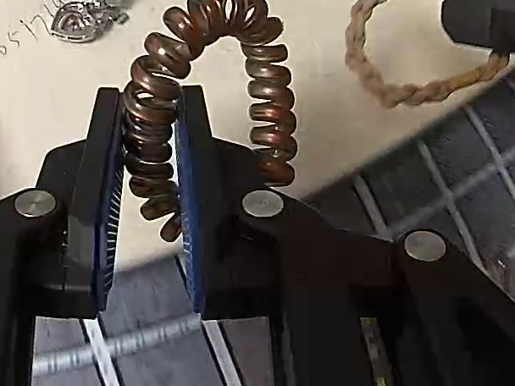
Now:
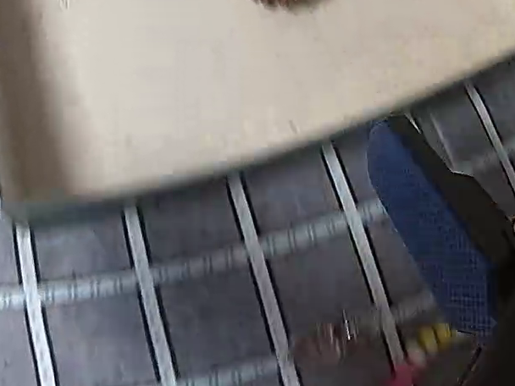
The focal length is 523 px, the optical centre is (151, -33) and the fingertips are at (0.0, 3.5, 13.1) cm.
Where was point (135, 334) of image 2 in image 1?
out of view
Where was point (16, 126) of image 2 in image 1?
out of view
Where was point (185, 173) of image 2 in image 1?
[134, 252]
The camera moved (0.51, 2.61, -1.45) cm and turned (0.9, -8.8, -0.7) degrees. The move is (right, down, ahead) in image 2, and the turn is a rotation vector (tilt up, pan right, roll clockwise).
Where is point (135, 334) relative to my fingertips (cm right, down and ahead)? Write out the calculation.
In image 1: out of view, so can't triangulate
Estimated depth ≈ 14.2 cm
Right of the camera ≈ -0.5 cm
Down from the camera ≈ 12.1 cm
From the fingertips = (right, down, depth) - fingertips = (-0.5, 12.1, 14.2) - (0.0, 3.5, 13.1) = (-0.5, 8.6, 1.1) cm
Is that point where the fingertips would close? no
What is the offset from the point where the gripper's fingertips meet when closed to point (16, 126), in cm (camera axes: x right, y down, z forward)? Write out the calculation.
In image 1: out of view, so can't triangulate
Estimated depth ≈ 18.7 cm
Right of the camera ≈ -5.1 cm
Down from the camera ≈ 6.0 cm
From the fingertips = (right, down, depth) - fingertips = (-5.1, 6.0, 18.7) - (0.0, 3.5, 13.1) = (-5.1, 2.5, 5.6) cm
Is that point where the fingertips would close? no
